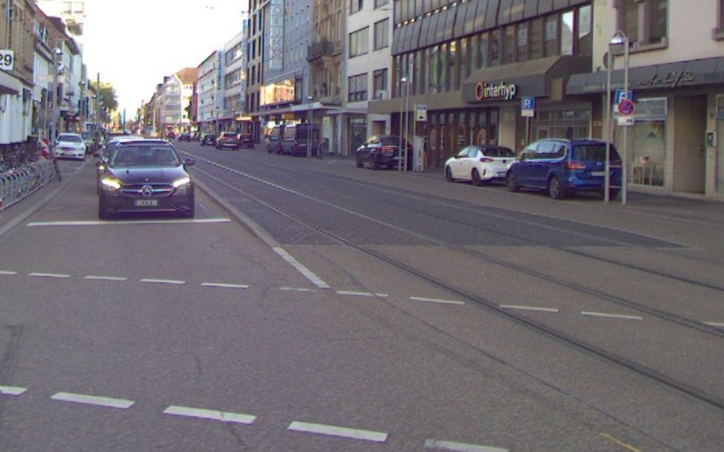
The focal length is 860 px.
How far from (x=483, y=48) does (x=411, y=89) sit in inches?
148

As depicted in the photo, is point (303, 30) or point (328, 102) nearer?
point (328, 102)

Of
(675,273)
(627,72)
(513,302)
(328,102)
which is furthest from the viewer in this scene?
(328,102)

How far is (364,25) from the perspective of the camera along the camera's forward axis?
200 ft

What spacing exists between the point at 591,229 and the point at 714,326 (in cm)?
762

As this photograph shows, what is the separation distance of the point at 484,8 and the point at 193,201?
26.2 m

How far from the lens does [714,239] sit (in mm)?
15772

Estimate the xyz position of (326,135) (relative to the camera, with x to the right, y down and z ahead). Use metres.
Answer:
(-2.86, -6.97, 70.12)

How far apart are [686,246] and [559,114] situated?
24838mm

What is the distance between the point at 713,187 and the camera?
27.3 m

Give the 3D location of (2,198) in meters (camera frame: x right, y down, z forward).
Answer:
(-7.49, -0.50, 17.09)

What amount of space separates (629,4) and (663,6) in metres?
2.22

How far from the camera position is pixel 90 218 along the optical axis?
1522cm

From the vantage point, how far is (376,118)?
60264 millimetres

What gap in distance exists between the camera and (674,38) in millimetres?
28413

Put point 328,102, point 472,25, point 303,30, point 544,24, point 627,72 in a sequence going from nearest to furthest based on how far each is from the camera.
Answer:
point 627,72 → point 544,24 → point 472,25 → point 328,102 → point 303,30

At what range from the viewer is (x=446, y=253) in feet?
39.3

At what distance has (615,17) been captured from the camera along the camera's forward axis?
31671 millimetres

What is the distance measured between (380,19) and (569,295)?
164ft

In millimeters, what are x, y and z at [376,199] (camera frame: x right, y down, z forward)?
(293, -599, 20506)

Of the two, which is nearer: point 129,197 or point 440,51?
point 129,197

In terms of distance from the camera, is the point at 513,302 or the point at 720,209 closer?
the point at 513,302

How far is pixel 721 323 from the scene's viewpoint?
8298 millimetres
